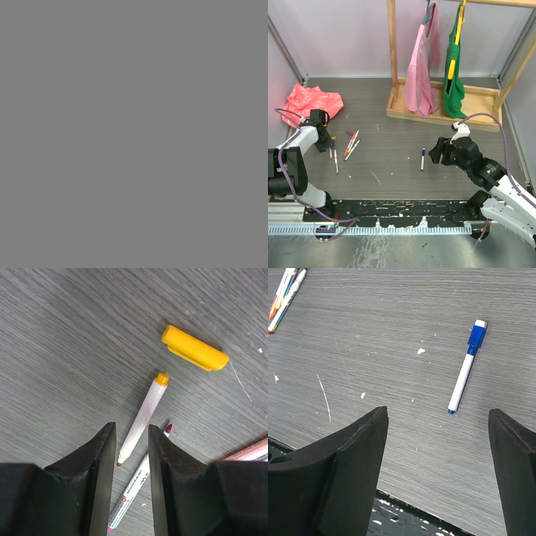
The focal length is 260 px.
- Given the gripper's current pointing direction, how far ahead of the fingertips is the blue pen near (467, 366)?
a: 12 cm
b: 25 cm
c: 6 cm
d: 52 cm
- a
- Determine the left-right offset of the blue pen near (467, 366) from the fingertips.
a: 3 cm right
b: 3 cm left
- a
